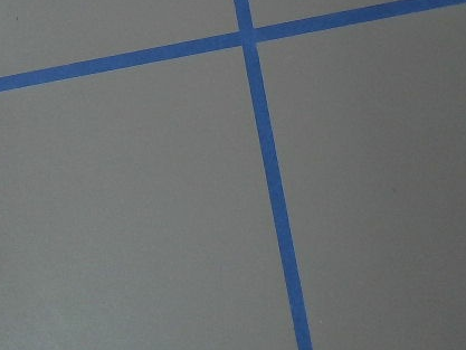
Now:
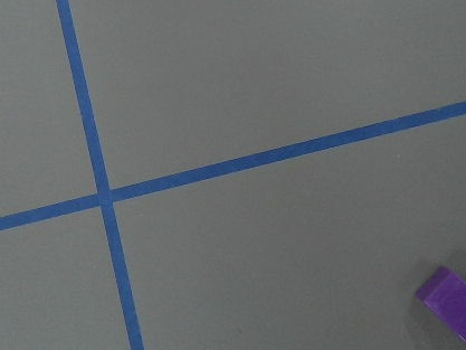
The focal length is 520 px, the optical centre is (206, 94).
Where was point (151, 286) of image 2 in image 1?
[296, 136]
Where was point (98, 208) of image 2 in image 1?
[240, 48]
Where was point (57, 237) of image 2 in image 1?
[192, 78]
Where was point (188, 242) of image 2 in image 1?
[340, 90]
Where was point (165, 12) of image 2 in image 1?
out of view
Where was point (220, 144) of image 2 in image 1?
out of view
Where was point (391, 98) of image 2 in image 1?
out of view
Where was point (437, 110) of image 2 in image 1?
out of view
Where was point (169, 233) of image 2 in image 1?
[319, 79]
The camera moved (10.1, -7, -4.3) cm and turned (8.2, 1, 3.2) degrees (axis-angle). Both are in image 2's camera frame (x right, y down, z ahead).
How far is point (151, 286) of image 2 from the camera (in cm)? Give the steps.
Match in image 1: (296, 136)
Lens distortion: small
Corrected for the turn = (296, 136) rotated by (-8.2, -1, -3.2) degrees = (293, 207)
Disparity in x = 293 - 151 = 142 px
Pixels from centre = 293 - 206 = 87 px
Depth = (focal length · move right - pixels from centre · move ahead) / disparity = (520 · 10.1 - 87 · (-4.3)) / 142 = (5252 - (-374.1)) / 142 = 5626.1 / 142 = 39.6 cm
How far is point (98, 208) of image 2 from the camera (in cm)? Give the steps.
Match in image 1: (240, 48)
Lens distortion: small
Corrected for the turn = (240, 48) rotated by (-8.2, -1, -3.2) degrees = (230, 121)
Disparity in x = 230 - 98 = 132 px
Pixels from centre = 230 - 206 = 24 px
Depth = (focal length · move right - pixels from centre · move ahead) / disparity = (520 · 10.1 - 24 · (-4.3)) / 132 = (5252 - (-103.2)) / 132 = 5355.2 / 132 = 40.6 cm
